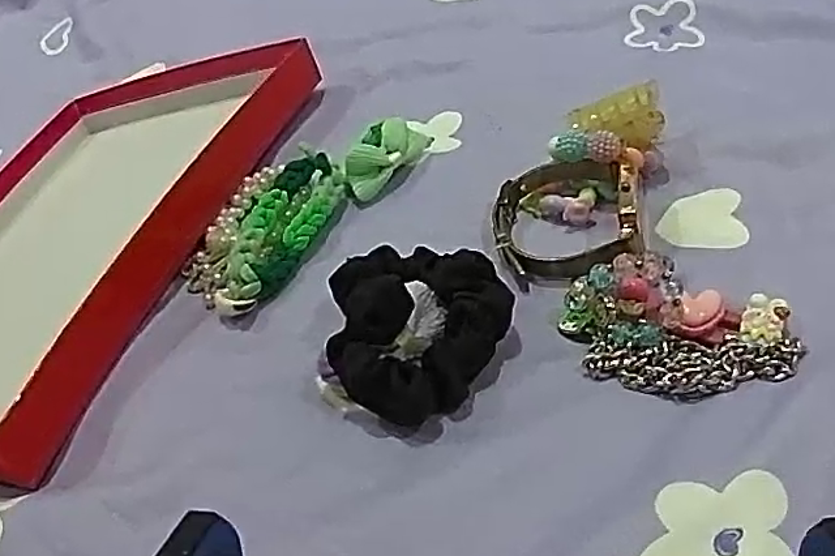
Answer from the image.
Question: need width of the black scrunchie
A rough figure will do. Say it as you would aloud.
Answer: five centimetres

Question: Estimate how far from the lens the black scrunchie is. A rough figure will do. Say it as you would aloud.
Answer: twenty-three centimetres

